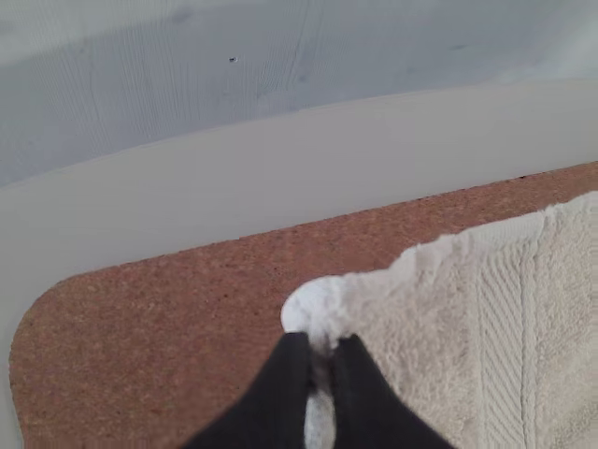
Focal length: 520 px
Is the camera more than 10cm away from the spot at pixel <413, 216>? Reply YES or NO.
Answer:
YES
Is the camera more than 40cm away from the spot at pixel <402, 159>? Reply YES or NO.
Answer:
NO
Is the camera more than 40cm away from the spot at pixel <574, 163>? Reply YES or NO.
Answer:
NO
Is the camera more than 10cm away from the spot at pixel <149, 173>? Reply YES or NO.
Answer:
YES
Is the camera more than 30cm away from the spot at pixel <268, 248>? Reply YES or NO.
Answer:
NO
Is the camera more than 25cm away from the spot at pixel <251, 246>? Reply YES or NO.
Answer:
NO
